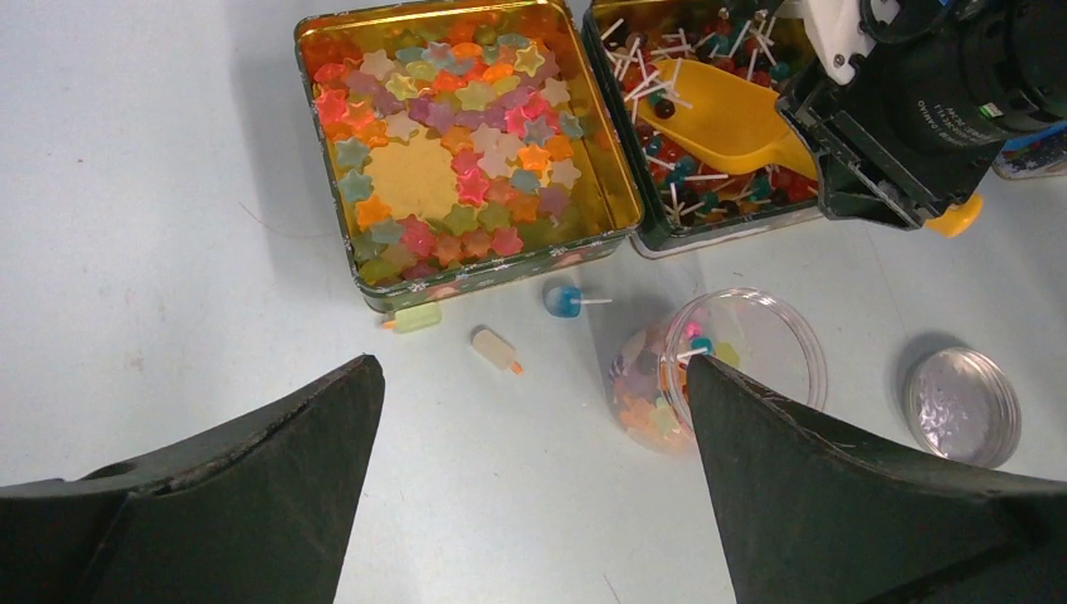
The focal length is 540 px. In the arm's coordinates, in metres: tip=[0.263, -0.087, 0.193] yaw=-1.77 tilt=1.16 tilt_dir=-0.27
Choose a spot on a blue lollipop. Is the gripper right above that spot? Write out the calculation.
Blue lollipop: at (565, 301)
Going straight down, the gripper lands at: (480, 415)
Gap right in the picture: about 0.053 m
Gap up in the picture: about 0.072 m
Picture right, in the arm's axes = (cos(yaw), sin(yaw)) = (cos(-1.77), sin(-1.77)) = (-0.198, -0.980)
Picture up, in the arm's axes = (-sin(yaw), cos(yaw)) = (0.980, -0.198)
Move = gap right * picture right + gap up * picture up = 0.053 * (-0.198, -0.980) + 0.072 * (0.980, -0.198) = (0.060, -0.066) m
Goal = tip + move = (0.263, -0.087) + (0.060, -0.066) = (0.323, -0.153) m
Length of the move = sqrt(0.060^2 + (-0.066)^2) = 0.089 m
Lined up (within 0.02 m)? 0.089 >= 0.02, so no
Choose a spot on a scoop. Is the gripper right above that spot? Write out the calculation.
Scoop: at (731, 131)
Going straight down, the gripper lands at: (480, 415)
Gap right in the picture: about 0.160 m
Gap up in the picture: about 0.184 m
Picture right, in the arm's axes = (cos(yaw), sin(yaw)) = (cos(-1.77), sin(-1.77)) = (-0.198, -0.980)
Picture up, in the arm's axes = (-sin(yaw), cos(yaw)) = (0.980, -0.198)
Move = gap right * picture right + gap up * picture up = 0.160 * (-0.198, -0.980) + 0.184 * (0.980, -0.198) = (0.149, -0.193) m
Goal = tip + move = (0.263, -0.087) + (0.149, -0.193) = (0.412, -0.280) m
Length of the move = sqrt(0.149^2 + (-0.193)^2) = 0.244 m
Lined up (within 0.02 m)? 0.244 >= 0.02, so no
